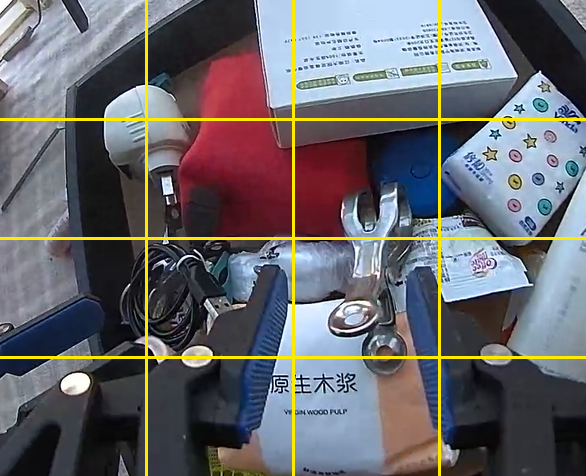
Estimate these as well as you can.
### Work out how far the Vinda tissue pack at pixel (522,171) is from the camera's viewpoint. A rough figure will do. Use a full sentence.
The Vinda tissue pack at pixel (522,171) lies at roughly 17 centimetres from the camera.

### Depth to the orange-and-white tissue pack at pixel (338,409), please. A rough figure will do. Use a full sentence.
The range from the camera to the orange-and-white tissue pack at pixel (338,409) is 16 centimetres.

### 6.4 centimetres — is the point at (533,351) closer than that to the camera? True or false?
False

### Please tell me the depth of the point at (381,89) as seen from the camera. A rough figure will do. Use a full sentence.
From the lens, the point at (381,89) is about 17 centimetres away.

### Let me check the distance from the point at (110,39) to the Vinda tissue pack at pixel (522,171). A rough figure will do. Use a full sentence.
The point at (110,39) and the Vinda tissue pack at pixel (522,171) sit about 38 centimetres from each other.

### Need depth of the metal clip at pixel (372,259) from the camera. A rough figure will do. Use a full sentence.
The range from the camera to the metal clip at pixel (372,259) is 18 centimetres.

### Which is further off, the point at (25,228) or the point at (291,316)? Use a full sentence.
For the point at (25,228) versus the point at (291,316), the deeper object is the point at (25,228).

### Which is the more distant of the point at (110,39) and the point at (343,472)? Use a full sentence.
From the camera's viewpoint, the farther of the point at (110,39) and the point at (343,472) is the point at (110,39).

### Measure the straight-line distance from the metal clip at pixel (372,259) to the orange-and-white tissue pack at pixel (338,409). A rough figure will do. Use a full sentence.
From the metal clip at pixel (372,259) to the orange-and-white tissue pack at pixel (338,409) it is 7 centimetres.

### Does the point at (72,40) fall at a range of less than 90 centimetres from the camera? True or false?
True

